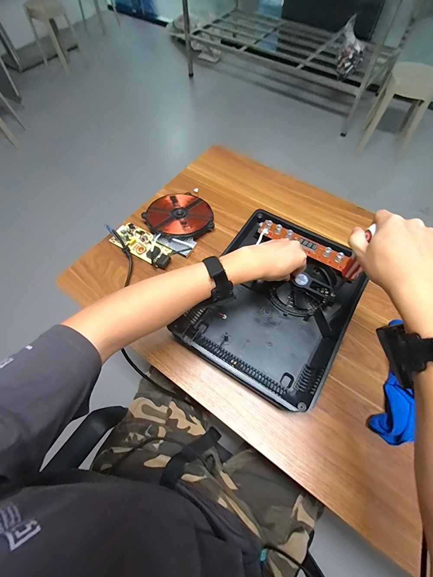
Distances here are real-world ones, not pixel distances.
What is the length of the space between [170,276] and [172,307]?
0.144ft

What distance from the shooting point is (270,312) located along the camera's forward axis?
0.52 metres

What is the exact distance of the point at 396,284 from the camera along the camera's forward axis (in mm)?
278

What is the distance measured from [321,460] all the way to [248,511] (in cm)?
21.4

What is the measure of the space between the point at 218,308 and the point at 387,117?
2131 millimetres

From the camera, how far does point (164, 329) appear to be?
531mm

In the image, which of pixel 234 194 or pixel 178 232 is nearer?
pixel 178 232

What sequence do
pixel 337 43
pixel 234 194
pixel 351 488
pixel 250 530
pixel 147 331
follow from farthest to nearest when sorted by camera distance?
pixel 337 43, pixel 234 194, pixel 250 530, pixel 351 488, pixel 147 331

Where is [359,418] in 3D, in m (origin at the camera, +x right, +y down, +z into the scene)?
(0.241, 0.220, 0.451)

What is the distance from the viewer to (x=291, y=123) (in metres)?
2.22

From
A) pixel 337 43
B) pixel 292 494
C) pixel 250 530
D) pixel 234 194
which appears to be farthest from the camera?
pixel 337 43

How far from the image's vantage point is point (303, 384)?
453mm

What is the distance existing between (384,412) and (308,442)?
139 millimetres

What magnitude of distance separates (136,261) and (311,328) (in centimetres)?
40.3

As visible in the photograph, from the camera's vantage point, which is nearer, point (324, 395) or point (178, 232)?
point (324, 395)

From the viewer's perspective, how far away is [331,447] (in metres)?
0.43

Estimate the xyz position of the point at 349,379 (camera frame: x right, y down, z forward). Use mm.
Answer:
(241, 166, 485)

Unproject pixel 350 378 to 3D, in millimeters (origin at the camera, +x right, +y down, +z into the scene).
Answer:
(243, 163, 486)

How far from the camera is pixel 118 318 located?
1.067ft

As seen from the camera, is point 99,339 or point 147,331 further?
point 147,331

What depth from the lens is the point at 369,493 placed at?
0.40 m

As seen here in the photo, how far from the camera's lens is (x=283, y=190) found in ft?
2.33

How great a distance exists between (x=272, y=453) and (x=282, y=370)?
0.13m
